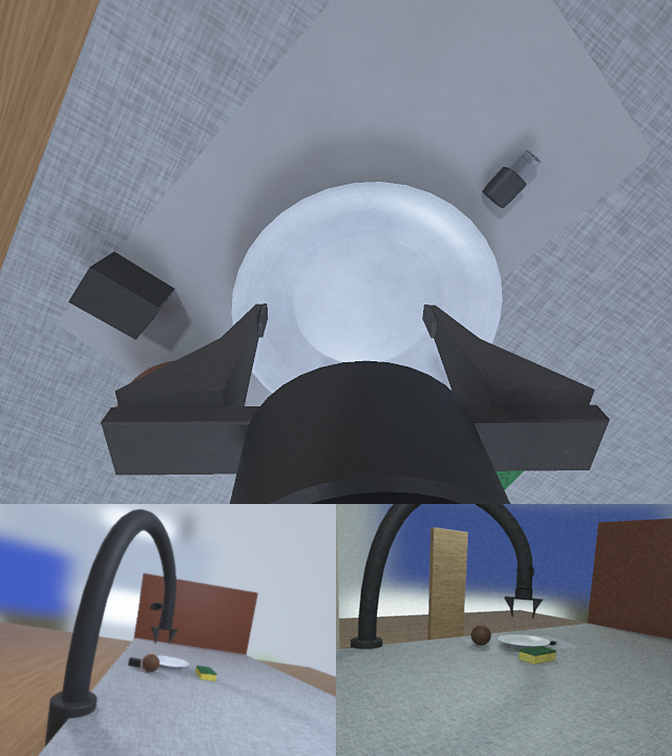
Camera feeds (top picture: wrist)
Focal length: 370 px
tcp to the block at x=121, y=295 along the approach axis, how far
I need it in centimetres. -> ~5.9 cm
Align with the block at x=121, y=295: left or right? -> left
